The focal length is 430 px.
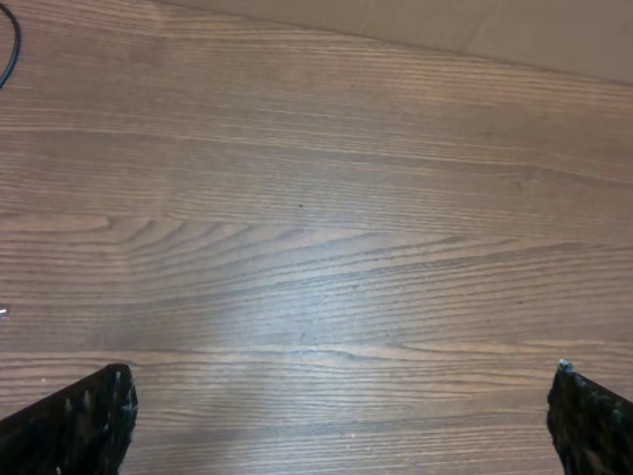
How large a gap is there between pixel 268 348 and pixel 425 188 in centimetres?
25.2

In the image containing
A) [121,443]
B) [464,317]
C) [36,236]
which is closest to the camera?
[121,443]

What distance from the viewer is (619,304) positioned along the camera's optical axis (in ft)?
1.658

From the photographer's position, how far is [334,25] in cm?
51.9

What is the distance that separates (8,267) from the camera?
39.1cm

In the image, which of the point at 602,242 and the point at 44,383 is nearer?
the point at 44,383

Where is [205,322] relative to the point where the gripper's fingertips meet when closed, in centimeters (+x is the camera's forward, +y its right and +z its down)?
(31.4, -11.0, 4.6)

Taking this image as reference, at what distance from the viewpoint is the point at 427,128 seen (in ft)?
1.697

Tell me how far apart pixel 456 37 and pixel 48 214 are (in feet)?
1.645

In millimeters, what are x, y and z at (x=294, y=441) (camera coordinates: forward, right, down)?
(396, -20, 188)

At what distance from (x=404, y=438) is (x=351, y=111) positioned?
14.15 inches

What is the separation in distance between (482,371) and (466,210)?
183 millimetres

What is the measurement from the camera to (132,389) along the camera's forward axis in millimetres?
98

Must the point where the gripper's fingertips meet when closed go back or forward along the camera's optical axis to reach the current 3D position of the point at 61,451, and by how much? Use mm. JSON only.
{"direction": "back", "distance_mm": 19}

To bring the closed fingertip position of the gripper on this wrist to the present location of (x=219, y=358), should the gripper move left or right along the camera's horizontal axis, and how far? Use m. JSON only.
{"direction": "left", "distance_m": 0.095}

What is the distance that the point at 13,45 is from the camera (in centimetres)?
44.5

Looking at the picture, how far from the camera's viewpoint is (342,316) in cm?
43.5

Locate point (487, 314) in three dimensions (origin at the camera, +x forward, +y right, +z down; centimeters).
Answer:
(46.6, 19.1, 8.6)

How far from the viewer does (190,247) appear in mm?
425

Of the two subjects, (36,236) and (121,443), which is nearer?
(121,443)

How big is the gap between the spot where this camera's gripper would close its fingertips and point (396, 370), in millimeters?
359

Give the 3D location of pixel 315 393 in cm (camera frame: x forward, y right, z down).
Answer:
(41.1, 0.0, 14.9)

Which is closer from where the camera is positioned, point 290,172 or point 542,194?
point 290,172

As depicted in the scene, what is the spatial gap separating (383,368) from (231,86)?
0.343m

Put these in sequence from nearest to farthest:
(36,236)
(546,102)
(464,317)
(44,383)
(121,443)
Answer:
(121,443) < (44,383) < (36,236) < (464,317) < (546,102)

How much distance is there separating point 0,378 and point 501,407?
1.530 feet

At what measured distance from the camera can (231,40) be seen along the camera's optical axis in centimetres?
49.5
